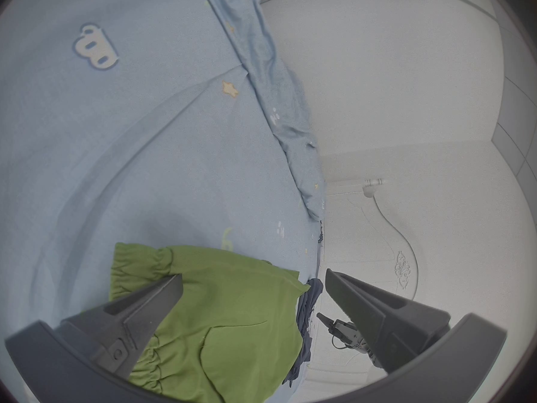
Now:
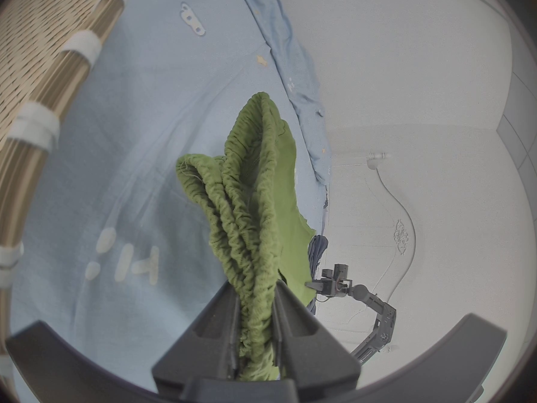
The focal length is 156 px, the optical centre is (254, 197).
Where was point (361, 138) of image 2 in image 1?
[355, 163]
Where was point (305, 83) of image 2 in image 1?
[292, 113]
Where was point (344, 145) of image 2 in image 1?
[338, 172]
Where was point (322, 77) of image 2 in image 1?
[314, 103]
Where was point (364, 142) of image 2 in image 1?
[359, 167]
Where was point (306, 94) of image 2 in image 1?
[294, 126]
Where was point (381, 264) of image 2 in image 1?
hidden
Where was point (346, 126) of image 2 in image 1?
[340, 152]
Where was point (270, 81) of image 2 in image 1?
[242, 118]
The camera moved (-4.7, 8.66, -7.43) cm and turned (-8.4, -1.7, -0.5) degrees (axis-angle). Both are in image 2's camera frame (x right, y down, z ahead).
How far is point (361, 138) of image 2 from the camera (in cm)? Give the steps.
Same point in image 1: (355, 163)
Lens distortion: too large to triangulate
Depth ≈ 132.5 cm
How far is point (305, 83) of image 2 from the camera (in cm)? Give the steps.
Same point in image 1: (292, 113)
Lens distortion: too large to triangulate
Depth ≈ 44.9 cm
